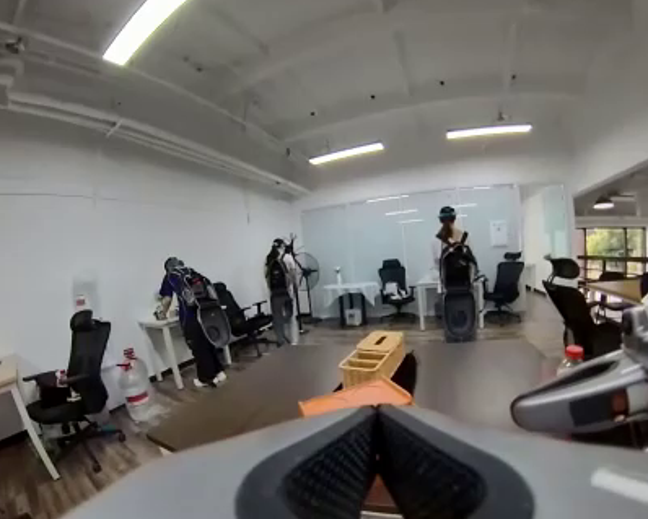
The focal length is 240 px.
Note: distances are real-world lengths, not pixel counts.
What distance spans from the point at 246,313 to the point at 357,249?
2287mm

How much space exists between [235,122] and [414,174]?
3035 millimetres

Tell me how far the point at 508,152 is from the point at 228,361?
544.4 cm

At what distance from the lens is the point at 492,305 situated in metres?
3.30

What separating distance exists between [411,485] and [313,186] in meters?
5.29

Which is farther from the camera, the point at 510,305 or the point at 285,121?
the point at 285,121

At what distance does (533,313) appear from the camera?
3.05m

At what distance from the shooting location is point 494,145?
343.9 centimetres

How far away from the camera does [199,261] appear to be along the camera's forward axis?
3.34 m

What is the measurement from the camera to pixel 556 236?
9.965ft

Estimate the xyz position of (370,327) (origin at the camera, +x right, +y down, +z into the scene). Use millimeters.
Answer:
(733, 1103, 3775)

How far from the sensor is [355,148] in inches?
139.27

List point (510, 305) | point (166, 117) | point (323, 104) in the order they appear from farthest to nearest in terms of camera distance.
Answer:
point (323, 104) → point (510, 305) → point (166, 117)

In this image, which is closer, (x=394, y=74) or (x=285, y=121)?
(x=394, y=74)

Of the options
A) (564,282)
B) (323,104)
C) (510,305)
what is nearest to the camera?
(564,282)

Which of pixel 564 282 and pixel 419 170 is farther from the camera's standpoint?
pixel 419 170

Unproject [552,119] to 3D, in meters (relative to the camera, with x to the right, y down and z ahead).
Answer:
(3.790, -2.625, 2.868)

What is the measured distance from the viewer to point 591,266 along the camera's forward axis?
2.72 meters

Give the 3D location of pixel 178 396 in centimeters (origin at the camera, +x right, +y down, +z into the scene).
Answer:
(-155.3, 134.5, 217.3)

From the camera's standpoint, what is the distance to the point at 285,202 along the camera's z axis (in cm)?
517.2

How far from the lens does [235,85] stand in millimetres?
3044

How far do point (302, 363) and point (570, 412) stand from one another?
97.8 cm

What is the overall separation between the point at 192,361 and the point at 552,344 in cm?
445.7
